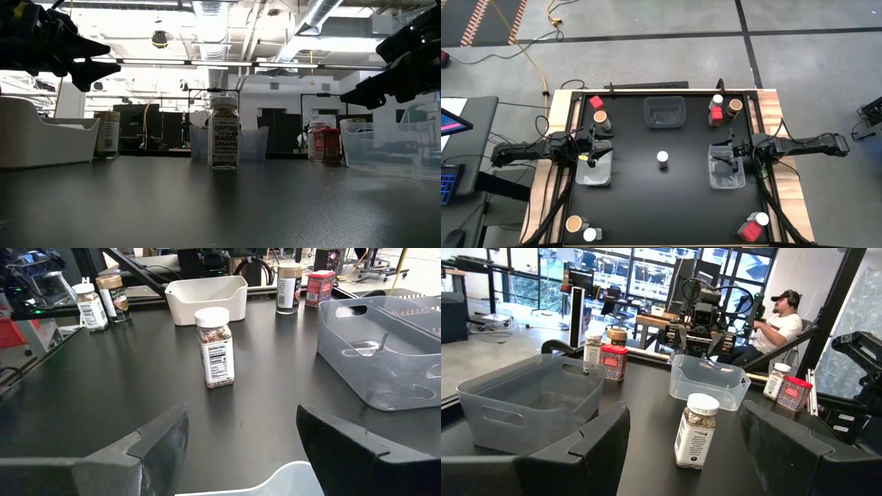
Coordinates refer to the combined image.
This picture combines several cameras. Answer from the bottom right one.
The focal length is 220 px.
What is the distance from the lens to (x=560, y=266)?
333.8cm

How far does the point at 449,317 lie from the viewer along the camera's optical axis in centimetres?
248.0

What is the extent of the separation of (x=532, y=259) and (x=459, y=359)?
6.418 feet

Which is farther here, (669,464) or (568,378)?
(568,378)

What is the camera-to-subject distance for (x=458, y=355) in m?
2.250

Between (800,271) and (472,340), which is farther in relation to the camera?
(800,271)

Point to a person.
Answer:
(782, 324)

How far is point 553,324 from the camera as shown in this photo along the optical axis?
359.1 cm

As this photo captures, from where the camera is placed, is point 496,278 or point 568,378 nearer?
point 568,378

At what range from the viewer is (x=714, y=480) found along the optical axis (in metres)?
0.288

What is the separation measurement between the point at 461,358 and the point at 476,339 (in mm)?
650

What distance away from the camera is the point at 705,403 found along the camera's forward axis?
30.5 centimetres

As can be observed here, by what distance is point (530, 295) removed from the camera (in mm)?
3537

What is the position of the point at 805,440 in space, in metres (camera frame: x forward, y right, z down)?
(0.066, 0.042, 0.020)

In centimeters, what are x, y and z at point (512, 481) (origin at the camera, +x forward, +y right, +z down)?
(3.6, -2.5, 1.8)

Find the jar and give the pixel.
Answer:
(695, 440)

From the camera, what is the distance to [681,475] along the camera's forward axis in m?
0.284

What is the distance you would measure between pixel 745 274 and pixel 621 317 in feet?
6.270

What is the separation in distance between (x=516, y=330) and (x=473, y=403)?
364.8 cm
